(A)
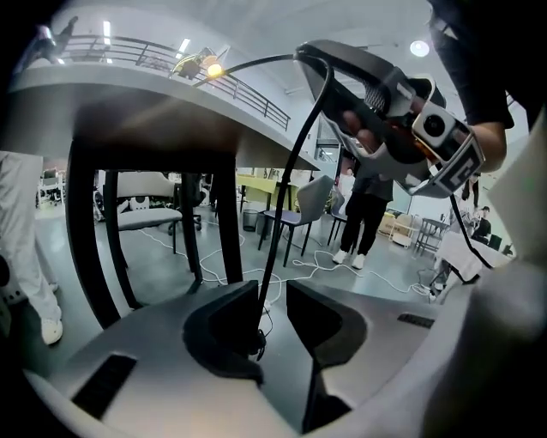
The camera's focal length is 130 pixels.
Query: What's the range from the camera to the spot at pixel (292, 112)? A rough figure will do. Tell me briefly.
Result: Estimated at 4.4 m.
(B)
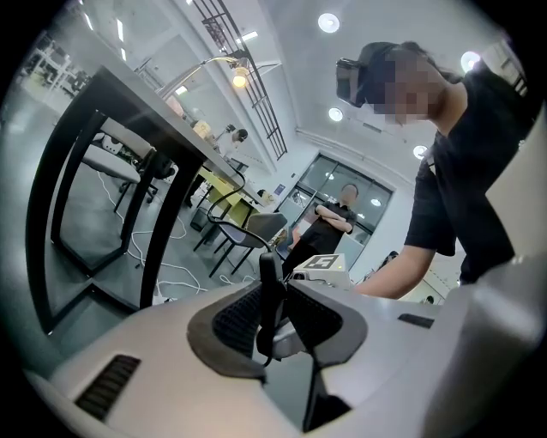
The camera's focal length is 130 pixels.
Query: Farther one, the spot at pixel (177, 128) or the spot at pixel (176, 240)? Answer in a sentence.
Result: The spot at pixel (176, 240) is deeper.
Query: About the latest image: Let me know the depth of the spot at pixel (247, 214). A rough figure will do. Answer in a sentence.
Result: The depth is 2.0 m.
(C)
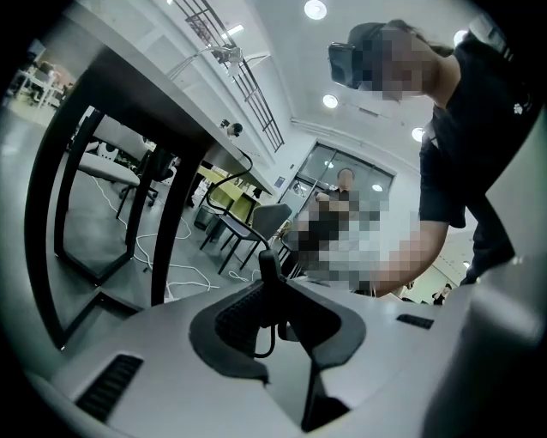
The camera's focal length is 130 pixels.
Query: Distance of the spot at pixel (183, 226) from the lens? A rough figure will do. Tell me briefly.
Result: Estimated at 1.4 m.
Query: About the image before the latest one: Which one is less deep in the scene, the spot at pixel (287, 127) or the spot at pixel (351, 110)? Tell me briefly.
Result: The spot at pixel (351, 110).
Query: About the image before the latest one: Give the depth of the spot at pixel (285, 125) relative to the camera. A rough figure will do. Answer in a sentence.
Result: The camera is 4.5 m from the spot at pixel (285, 125).
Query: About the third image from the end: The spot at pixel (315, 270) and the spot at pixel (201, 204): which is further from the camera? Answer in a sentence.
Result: It's the spot at pixel (201, 204).
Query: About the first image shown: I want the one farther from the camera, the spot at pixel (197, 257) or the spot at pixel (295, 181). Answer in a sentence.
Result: The spot at pixel (295, 181) is farther.
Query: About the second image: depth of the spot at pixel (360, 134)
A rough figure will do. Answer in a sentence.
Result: It's about 3.7 m away.
